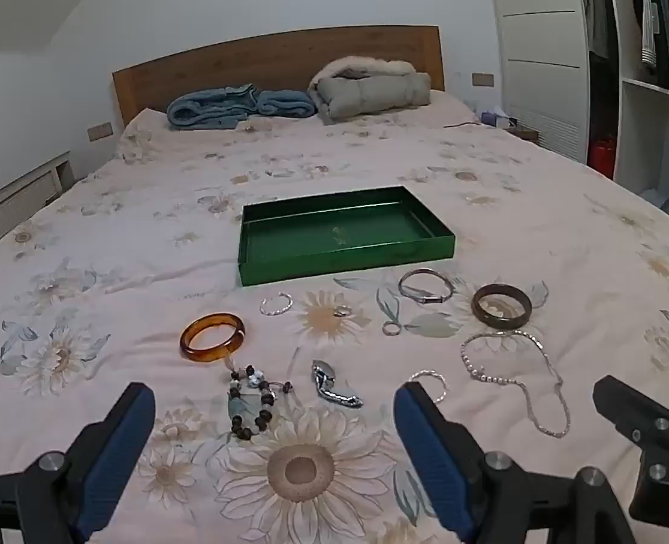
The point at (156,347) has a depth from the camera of 0.4 m.
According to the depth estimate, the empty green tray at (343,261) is 0.5 m from the camera.
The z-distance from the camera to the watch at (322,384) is 0.3 m.
